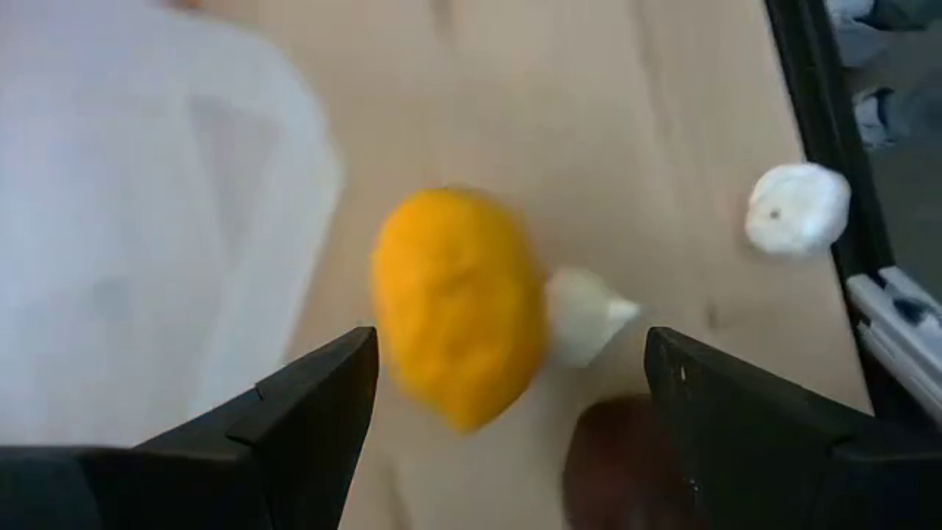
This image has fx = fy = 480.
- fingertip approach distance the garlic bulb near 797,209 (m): 0.06
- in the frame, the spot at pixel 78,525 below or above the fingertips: below
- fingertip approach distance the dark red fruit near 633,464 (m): 0.02
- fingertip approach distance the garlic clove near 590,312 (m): 0.07
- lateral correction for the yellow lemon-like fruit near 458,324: left
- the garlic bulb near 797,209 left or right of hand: right
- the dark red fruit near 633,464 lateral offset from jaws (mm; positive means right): +38
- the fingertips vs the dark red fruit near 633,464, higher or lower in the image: higher
